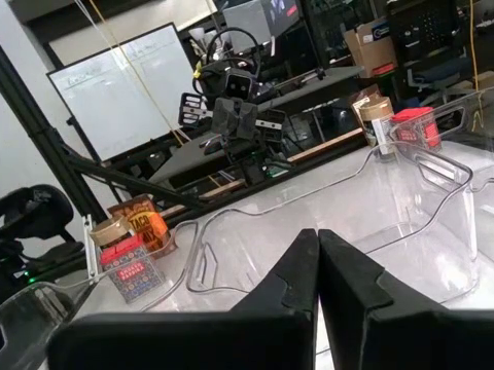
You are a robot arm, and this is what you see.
(1) Relative to the TCP, is the container at <395, 207> off to the right?
Solution: Yep
(2) How much does the wrist need to advance for the fingertips to be even with the container at <395, 207>?
Solution: Approx. 34.5 cm
